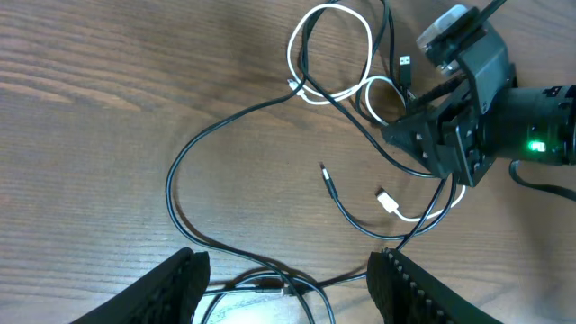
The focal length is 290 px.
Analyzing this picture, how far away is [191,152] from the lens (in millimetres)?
300

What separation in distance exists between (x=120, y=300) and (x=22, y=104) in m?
0.303

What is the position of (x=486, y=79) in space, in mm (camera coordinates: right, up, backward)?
(149, 63, -220)

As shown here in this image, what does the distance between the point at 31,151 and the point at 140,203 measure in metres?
0.105

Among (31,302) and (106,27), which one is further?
(106,27)

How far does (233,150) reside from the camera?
1.023ft

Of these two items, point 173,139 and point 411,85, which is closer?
point 173,139

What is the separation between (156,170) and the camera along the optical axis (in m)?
0.290

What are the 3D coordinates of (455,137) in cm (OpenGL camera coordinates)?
(12.8, 1.9, -22.5)

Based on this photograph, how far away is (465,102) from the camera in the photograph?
0.238 metres

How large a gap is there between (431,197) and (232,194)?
24.8 centimetres

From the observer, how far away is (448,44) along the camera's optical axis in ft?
0.702

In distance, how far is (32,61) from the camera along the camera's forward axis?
27.2 centimetres

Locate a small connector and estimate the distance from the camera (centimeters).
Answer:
(271,287), 30.5 centimeters

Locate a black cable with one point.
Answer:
(168, 184)

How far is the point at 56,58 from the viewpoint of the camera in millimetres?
277

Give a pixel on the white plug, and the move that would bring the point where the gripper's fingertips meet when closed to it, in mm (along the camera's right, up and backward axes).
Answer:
[389, 202], offset (120, -15, -256)

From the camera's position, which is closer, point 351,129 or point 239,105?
point 239,105

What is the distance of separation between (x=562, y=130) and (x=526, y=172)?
278 mm

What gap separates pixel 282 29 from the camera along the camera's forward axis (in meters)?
0.340
